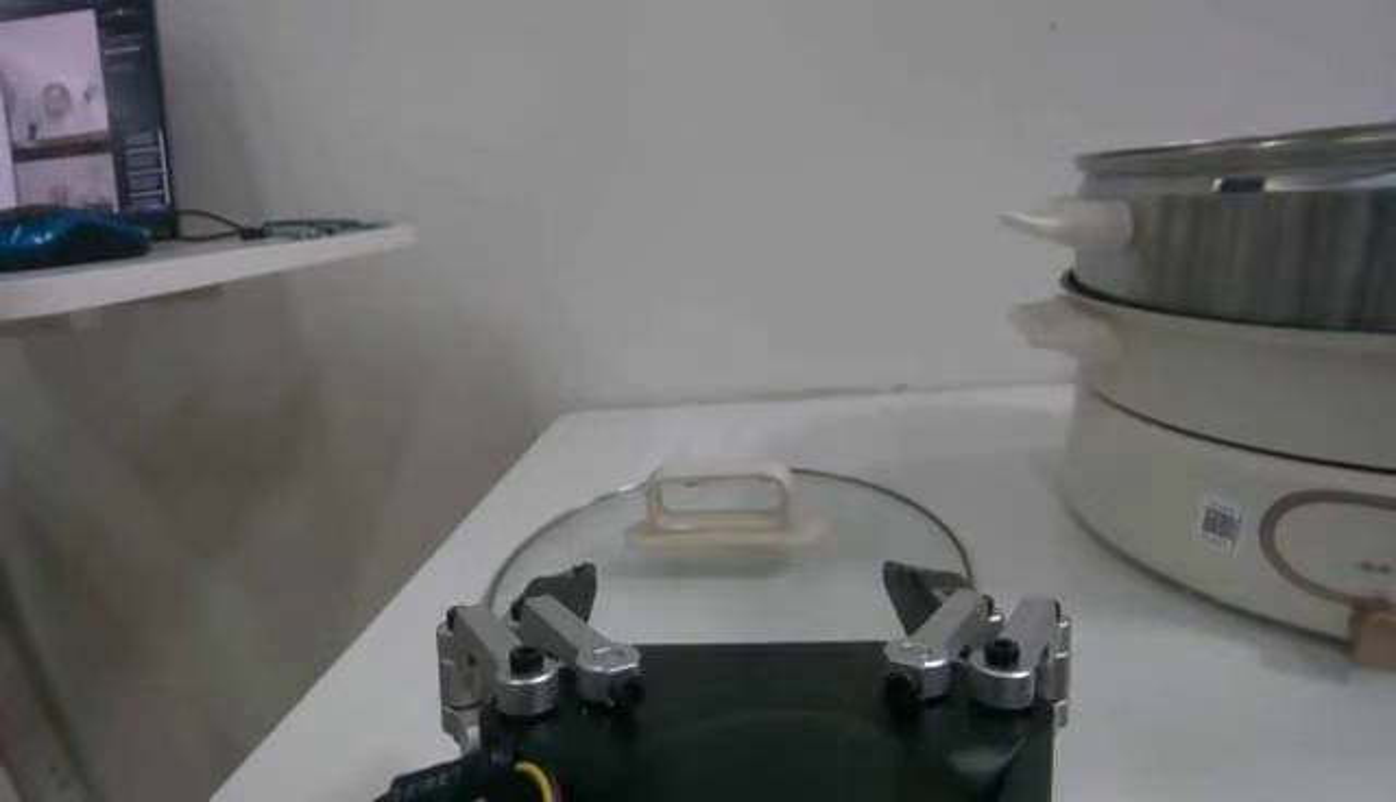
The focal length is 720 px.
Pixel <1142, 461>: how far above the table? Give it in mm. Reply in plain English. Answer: Its height is 68 mm.
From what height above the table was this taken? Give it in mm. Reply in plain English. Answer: It's 234 mm up.
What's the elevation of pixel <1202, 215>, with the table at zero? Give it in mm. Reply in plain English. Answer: Its height is 194 mm.
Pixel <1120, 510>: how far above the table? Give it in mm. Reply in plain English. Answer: It's 35 mm up.
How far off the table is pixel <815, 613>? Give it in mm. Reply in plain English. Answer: It's 0 mm up.
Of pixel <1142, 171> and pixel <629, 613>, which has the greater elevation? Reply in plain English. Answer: Pixel <1142, 171> is higher.
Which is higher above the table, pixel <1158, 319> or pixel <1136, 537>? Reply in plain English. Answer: It's pixel <1158, 319>.
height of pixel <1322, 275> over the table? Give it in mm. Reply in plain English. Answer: Its height is 170 mm.
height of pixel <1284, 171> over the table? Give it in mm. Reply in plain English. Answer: Its height is 211 mm.
